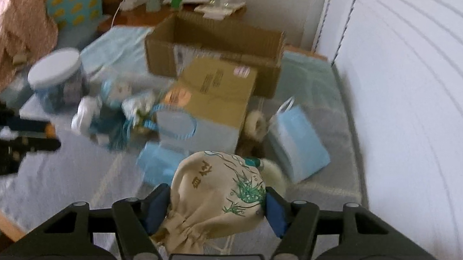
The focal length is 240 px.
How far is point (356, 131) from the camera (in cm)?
35.0
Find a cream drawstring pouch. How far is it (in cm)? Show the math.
Pixel: (218, 193)
Edges: (170, 193), (258, 224)
Apparent size = √((258 − 170)² + (224 − 193)²) = 93 px
Actual size ≈ 4.9 cm
Distance from the camera = focal length × actual size / apparent size = 240 × 4.9 / 93 = 12.6 cm
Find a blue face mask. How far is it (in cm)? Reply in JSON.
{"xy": [300, 151], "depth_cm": 26.2}
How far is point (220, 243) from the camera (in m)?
0.214
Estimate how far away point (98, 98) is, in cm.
32.9
